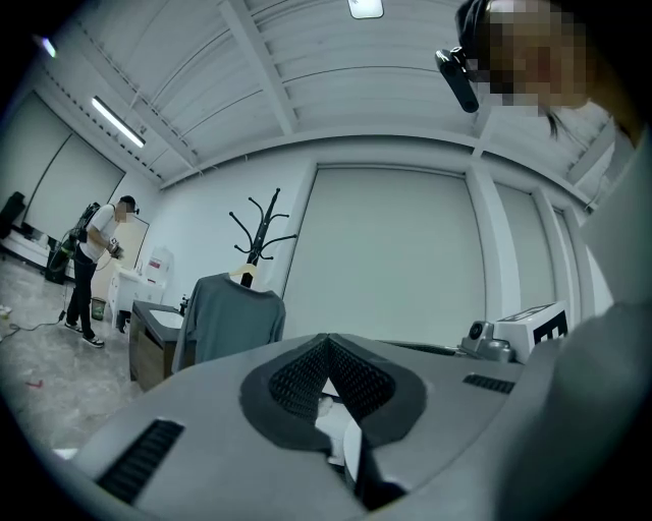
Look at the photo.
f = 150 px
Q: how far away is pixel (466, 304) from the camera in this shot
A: 91.4 cm
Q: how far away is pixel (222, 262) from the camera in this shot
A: 132.6 cm
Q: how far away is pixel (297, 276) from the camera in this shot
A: 126.8 cm
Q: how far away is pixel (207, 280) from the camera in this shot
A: 62.8 cm
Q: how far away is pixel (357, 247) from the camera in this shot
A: 124.1 cm
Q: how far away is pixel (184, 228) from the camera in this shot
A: 170.8 cm
